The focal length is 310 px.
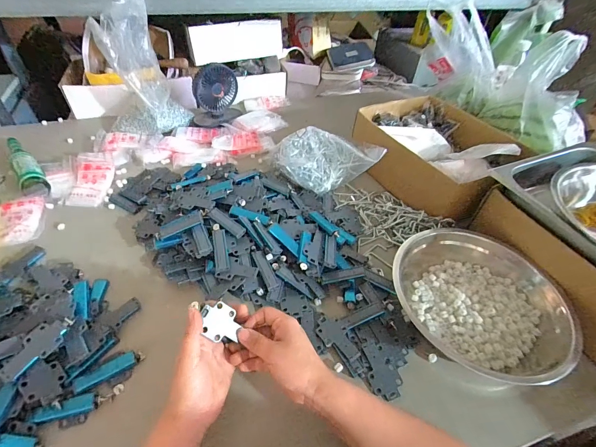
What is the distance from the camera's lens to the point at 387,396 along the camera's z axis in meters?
0.42

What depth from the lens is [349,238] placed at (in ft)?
1.97

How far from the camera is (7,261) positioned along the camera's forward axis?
1.696 feet

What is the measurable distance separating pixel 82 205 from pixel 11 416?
15.76 inches

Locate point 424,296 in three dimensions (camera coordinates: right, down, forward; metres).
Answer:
(0.212, 0.123, 0.530)

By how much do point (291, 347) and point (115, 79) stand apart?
0.86 m

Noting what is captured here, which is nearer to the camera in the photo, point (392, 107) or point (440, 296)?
point (440, 296)

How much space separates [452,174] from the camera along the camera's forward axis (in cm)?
62.2

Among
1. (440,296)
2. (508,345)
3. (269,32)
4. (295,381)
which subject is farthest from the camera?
(269,32)

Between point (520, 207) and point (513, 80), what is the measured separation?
39.1cm

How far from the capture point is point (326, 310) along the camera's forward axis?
501mm

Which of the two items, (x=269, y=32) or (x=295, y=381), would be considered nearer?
(x=295, y=381)

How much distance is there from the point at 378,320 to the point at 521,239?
11.48 inches

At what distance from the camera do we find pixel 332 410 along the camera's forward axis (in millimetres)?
339

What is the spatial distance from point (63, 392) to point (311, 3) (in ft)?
3.47

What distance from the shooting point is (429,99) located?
832mm

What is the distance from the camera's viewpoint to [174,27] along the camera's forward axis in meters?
0.96

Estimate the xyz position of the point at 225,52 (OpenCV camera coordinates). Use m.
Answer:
(-0.225, -0.533, 0.956)

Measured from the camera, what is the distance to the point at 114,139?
30.40 inches

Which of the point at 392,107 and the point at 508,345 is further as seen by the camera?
the point at 392,107

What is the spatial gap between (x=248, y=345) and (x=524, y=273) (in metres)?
0.45

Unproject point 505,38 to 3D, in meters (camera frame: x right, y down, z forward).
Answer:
(0.772, -0.690, 1.176)

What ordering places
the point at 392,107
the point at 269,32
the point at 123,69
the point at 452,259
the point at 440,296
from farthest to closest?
1. the point at 269,32
2. the point at 392,107
3. the point at 123,69
4. the point at 452,259
5. the point at 440,296
